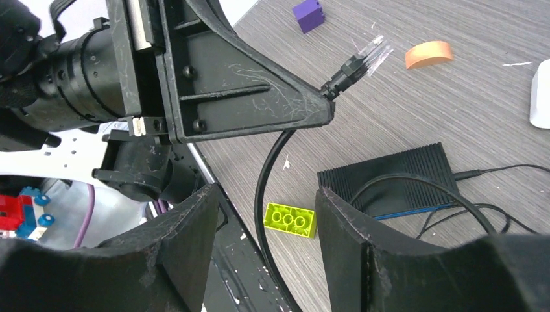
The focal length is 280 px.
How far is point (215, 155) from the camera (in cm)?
46.7
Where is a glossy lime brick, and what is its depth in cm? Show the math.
Position in the image: (292, 220)
Edges: (287, 232), (293, 207)
Size in pixels = √((293 − 287)² + (232 − 207)²) = 26 px
Actual size ≈ 3.2 cm
Depth = focal length × actual size / size in pixels = 280 × 3.2 / 26 = 34.5 cm
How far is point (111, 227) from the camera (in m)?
0.517
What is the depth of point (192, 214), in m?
0.102
